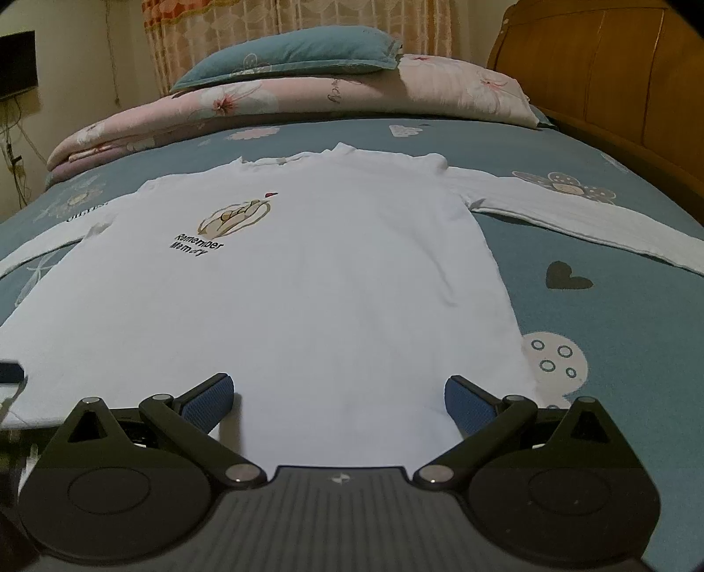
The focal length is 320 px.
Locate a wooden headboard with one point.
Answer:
(607, 75)

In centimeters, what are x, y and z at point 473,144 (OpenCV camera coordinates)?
(24.4, -28.8, 51.8)

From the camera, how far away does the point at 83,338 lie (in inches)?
7.58

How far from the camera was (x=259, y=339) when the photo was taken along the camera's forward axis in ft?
0.598

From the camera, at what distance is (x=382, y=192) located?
324 mm

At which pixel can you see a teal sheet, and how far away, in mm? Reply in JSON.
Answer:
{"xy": [616, 335], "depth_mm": 154}

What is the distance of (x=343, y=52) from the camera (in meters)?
0.698

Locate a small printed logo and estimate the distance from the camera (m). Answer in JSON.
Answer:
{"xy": [233, 216], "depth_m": 0.321}

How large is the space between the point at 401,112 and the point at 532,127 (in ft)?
1.280

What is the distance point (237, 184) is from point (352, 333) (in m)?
0.322

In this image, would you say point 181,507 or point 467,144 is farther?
point 467,144

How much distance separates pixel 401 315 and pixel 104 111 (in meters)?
2.881

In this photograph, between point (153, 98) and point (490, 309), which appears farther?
point (153, 98)

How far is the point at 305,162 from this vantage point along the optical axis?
0.444 meters

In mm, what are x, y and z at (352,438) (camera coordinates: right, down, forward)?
(5, 59, 132)

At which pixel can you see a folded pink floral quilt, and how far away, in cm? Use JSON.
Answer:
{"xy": [308, 97], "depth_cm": 77.1}

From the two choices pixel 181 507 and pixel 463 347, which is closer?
pixel 181 507

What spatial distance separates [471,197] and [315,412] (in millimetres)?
250

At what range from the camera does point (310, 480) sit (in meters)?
0.056

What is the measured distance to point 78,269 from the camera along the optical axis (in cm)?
27.8

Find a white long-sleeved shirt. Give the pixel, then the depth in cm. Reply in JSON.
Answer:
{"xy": [308, 282], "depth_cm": 22.0}

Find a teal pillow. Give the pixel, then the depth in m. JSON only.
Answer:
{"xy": [291, 53], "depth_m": 0.728}

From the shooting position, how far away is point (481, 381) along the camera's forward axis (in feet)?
0.486
